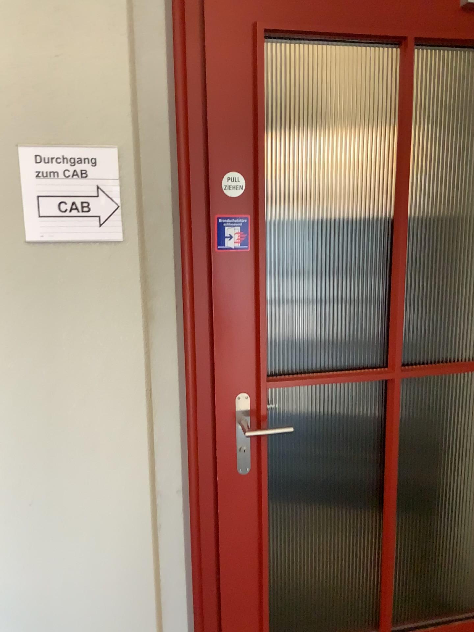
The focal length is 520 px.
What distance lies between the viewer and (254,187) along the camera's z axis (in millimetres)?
1324

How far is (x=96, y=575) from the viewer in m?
1.37

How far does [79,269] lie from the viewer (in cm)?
123

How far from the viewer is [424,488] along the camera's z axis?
7.13 feet

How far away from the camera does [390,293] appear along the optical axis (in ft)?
4.83

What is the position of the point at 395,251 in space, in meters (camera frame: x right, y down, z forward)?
(0.44, -0.16, 1.46)

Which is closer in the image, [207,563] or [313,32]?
[313,32]

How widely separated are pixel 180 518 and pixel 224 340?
48cm

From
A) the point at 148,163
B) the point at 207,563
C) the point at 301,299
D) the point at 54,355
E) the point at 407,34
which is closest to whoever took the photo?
the point at 148,163

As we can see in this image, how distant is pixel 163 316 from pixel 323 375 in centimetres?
52

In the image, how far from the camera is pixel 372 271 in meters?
4.28

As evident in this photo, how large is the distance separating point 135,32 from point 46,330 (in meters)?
0.70

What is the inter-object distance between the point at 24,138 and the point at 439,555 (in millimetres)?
2099

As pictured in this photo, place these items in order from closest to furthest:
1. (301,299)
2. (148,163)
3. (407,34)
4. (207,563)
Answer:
(148,163)
(407,34)
(207,563)
(301,299)

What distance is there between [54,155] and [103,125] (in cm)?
13

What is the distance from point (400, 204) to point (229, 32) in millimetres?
623

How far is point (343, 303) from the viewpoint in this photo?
4172 mm

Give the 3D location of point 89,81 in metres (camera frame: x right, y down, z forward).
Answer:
(-0.33, -0.50, 1.16)

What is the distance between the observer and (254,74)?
1.27m

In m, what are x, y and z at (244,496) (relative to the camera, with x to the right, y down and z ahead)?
(0.02, 0.53, 1.47)

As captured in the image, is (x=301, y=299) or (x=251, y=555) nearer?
(x=251, y=555)

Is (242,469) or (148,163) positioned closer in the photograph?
(148,163)

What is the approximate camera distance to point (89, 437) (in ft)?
4.29
